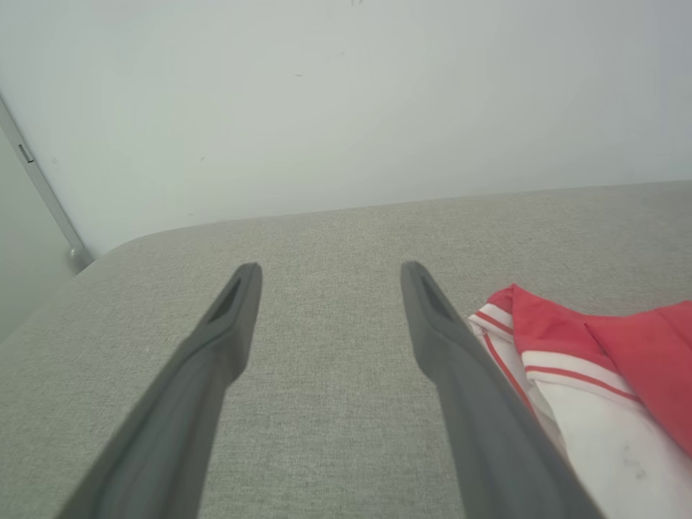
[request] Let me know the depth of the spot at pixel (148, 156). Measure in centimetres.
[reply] Its depth is about 67.4 cm.
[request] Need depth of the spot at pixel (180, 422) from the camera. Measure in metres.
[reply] Close to 0.063 m.
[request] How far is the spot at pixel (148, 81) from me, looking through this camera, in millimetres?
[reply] 594 mm, roughly.
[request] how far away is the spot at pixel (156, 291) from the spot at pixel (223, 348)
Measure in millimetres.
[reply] I'd say 326 mm.
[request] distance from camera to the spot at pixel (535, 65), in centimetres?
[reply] Its depth is about 54.4 cm.
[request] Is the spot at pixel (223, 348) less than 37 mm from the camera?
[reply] no
